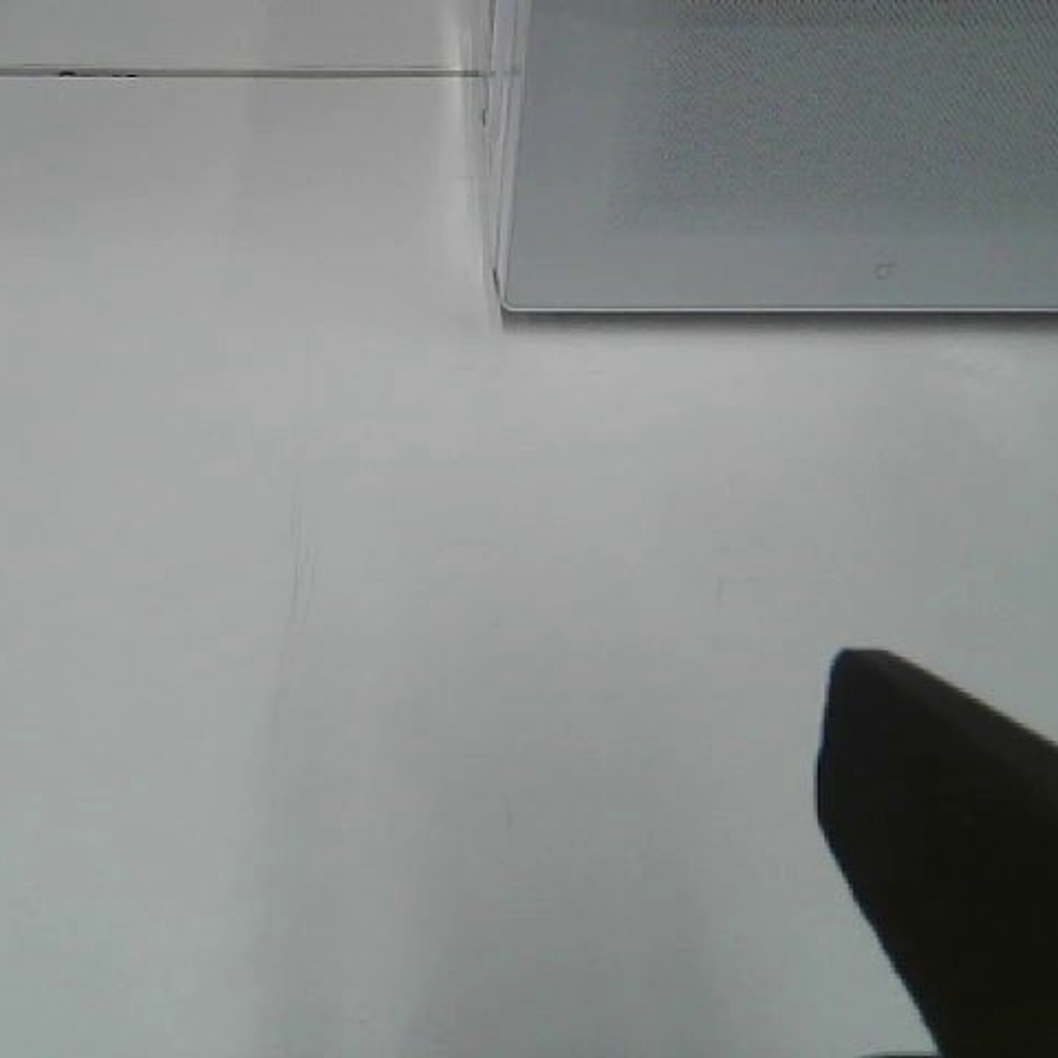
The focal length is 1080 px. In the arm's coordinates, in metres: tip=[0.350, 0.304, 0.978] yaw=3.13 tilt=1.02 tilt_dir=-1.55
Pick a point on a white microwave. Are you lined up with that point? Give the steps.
White microwave: pixel (695, 153)
Where the gripper would land if lowered vertically: below the picture
Offset right in the picture: about 0.128 m
Offset up in the picture: about 0.356 m
Picture right, in the arm's axes = (cos(yaw), sin(yaw)) = (cos(3.13), sin(3.13)) = (-1.000, 0.012)
Picture up, in the arm's axes = (-sin(yaw), cos(yaw)) = (-0.012, -1.000)
Move = offset right * picture right + offset up * picture up = 0.128 * (-1.000, 0.012) + 0.356 * (-0.012, -1.000) = (-0.132, -0.354) m
Target = tip + move = (0.350, 0.304) + (-0.132, -0.354) = (0.218, -0.050) m
Distance to move = sqrt((-0.132)^2 + (-0.354)^2) = 0.378 m
Lined up (within 0.02 m)? 0.378 >= 0.02, so no
